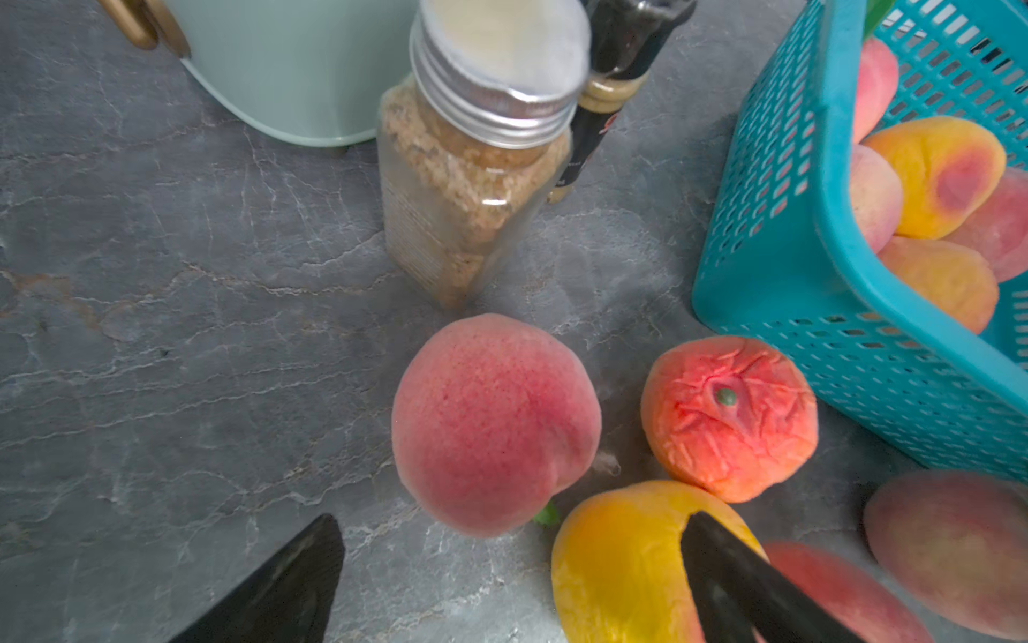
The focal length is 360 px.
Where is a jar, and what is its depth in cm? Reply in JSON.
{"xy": [476, 119], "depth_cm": 8.1}
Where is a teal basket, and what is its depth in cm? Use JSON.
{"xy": [794, 284], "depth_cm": 14.8}
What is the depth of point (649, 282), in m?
0.22
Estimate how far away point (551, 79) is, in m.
0.08
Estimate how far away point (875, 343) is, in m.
0.15
